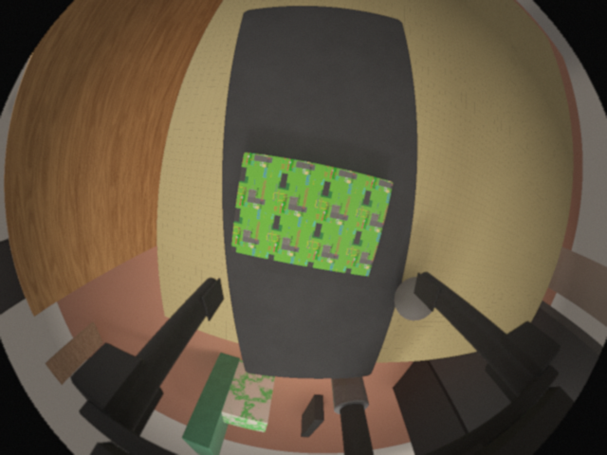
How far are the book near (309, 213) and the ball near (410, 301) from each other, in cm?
Approximately 17.7 cm.
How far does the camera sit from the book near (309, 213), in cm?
The camera is 23.9 cm from the book near (309, 213).
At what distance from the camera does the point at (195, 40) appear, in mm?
About 409 mm from the camera.
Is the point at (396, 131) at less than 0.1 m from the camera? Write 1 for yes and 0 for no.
0
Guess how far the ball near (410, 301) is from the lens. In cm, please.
Looks like 22.8 cm.
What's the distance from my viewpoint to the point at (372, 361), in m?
Roughly 0.322 m from the viewpoint.
